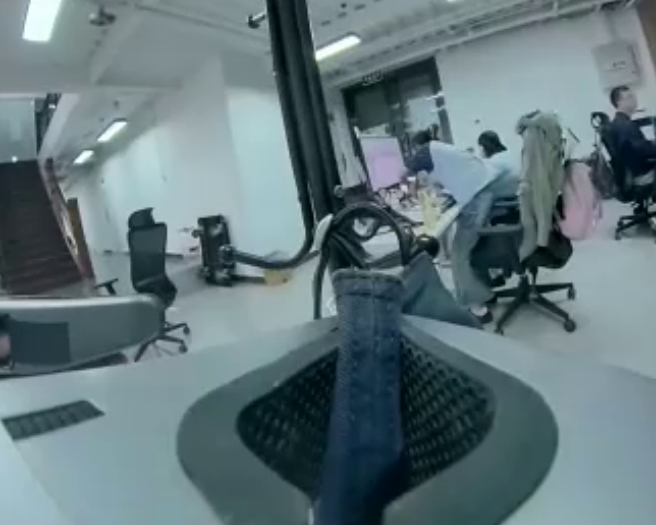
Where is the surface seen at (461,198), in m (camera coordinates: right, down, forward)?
(0.795, -0.358, 1.699)

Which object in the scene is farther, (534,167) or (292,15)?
(534,167)

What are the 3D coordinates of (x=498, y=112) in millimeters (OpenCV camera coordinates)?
(2373, -2001, 3497)

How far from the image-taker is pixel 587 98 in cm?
273.3

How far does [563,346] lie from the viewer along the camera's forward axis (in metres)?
1.37

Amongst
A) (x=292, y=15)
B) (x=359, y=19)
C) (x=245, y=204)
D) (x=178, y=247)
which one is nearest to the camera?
(x=292, y=15)

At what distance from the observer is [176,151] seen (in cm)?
409.8

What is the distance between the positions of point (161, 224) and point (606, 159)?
153.96 inches

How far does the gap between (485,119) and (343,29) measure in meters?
2.38

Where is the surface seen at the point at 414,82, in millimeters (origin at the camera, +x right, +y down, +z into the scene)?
(1279, -2695, 3961)

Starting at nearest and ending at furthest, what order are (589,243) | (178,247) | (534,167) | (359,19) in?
(534,167) → (589,243) → (359,19) → (178,247)

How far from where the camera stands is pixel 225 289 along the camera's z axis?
12.688 ft

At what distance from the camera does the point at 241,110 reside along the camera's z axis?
3430 millimetres

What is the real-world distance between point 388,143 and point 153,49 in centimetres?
291.4

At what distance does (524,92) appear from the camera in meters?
3.17

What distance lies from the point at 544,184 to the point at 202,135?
150.51 inches

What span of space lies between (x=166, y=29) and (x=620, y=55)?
5.43 metres

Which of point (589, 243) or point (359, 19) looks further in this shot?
point (359, 19)

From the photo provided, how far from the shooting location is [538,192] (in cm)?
126.0

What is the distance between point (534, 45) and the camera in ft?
9.23

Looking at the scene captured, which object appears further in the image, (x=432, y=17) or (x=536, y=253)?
(x=432, y=17)

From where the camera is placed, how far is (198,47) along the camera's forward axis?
9.589ft

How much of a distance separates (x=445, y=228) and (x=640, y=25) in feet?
13.81
